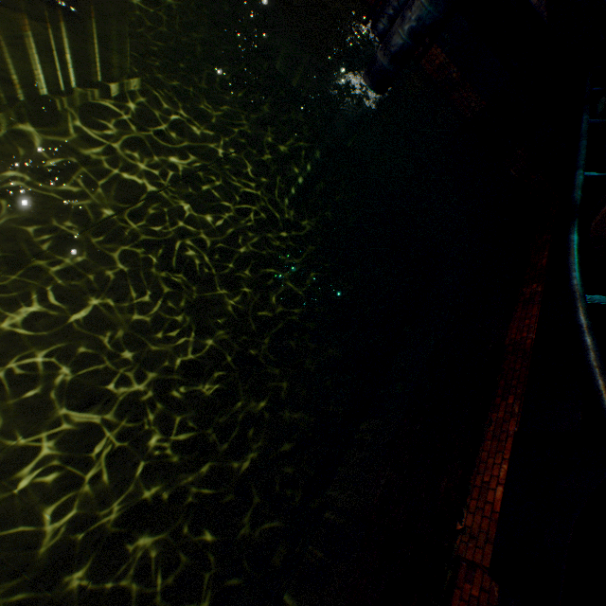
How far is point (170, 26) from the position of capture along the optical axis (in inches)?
377

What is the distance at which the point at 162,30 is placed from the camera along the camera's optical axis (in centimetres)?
944

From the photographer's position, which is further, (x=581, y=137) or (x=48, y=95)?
(x=48, y=95)

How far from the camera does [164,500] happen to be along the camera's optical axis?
5570mm

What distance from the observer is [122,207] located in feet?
23.1

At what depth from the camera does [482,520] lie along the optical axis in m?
3.55

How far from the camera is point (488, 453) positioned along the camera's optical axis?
4.13 meters

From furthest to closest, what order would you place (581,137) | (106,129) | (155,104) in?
(155,104), (106,129), (581,137)

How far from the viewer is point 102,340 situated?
20.4ft

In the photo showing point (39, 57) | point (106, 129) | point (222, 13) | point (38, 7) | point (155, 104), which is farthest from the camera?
point (222, 13)

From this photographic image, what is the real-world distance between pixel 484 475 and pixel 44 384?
734 cm

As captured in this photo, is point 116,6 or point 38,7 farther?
point 116,6

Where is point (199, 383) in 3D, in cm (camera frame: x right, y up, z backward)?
(-231, -180, -674)

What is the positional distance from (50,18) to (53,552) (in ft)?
29.6

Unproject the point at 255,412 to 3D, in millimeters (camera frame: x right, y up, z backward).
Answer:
(-1076, -2462, -6820)

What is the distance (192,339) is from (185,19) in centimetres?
1037

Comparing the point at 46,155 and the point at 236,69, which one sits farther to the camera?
the point at 236,69

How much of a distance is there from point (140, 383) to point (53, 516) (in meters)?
2.38

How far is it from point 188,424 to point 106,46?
8200 millimetres

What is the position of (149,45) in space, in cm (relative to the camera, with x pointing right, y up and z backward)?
(-457, 764, -901)

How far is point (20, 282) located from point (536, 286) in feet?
32.9

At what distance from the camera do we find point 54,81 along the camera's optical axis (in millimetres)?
6207

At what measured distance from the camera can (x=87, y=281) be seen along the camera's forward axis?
641 cm
